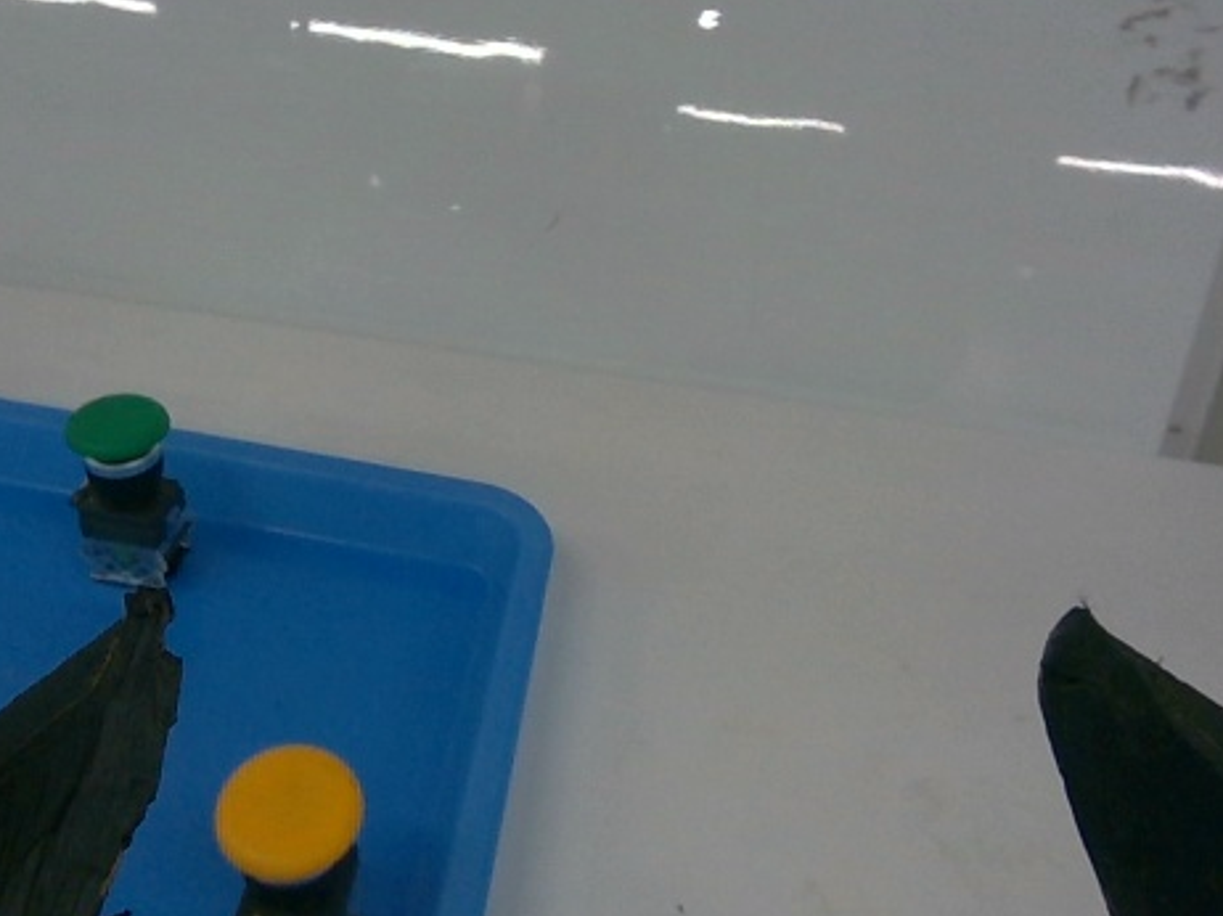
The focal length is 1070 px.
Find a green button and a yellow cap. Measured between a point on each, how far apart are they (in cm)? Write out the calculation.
Green button: at (115, 427), depth ≈ 39.8 cm
Yellow cap: at (292, 808), depth ≈ 27.7 cm
Difference across the image ≈ 13.4 cm
Depth difference = 39.8 - 27.7 = 12.1 cm
Total distance = √(difference across the image² + depth difference²) = √(13.4² + 12.1²) = 18.1 cm
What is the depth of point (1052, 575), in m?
0.501
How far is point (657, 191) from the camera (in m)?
0.586
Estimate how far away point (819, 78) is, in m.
0.561
